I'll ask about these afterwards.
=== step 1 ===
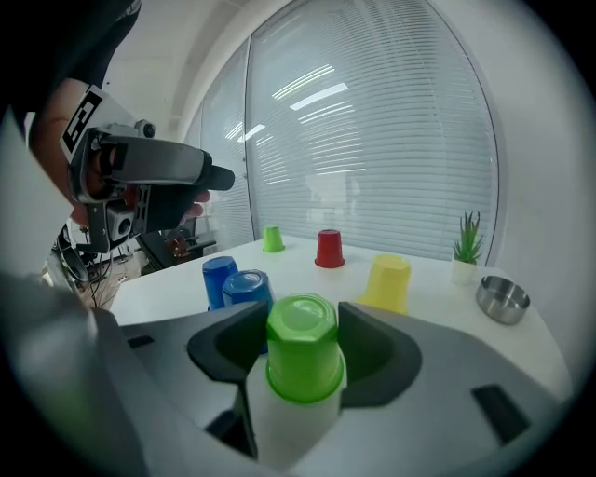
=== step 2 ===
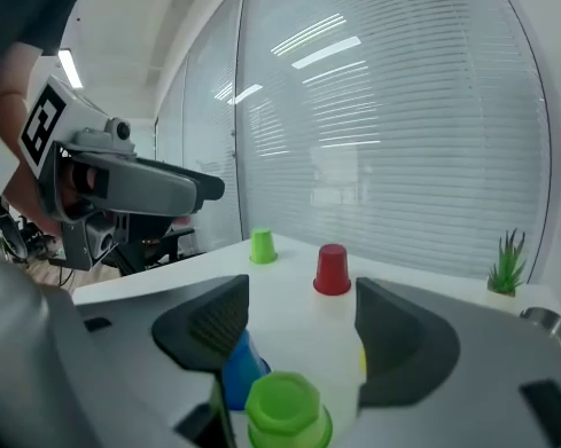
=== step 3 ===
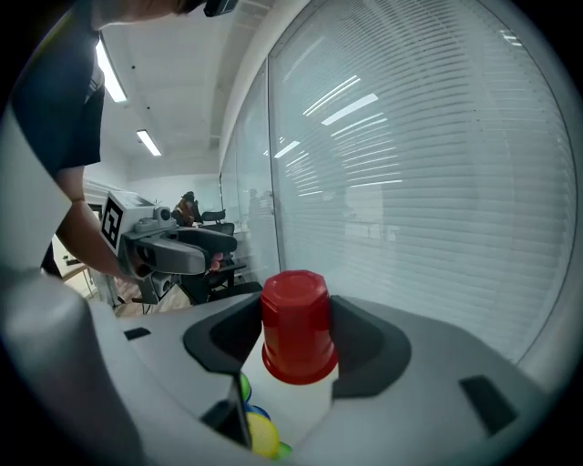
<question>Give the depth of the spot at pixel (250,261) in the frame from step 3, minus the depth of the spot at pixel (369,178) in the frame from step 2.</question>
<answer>43.3 inches</answer>
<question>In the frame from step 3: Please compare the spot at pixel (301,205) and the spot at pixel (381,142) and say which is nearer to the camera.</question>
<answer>the spot at pixel (381,142)</answer>
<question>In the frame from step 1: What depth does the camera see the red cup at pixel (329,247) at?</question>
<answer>12.0 inches</answer>
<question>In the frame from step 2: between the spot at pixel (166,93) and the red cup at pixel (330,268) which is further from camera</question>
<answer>the spot at pixel (166,93)</answer>
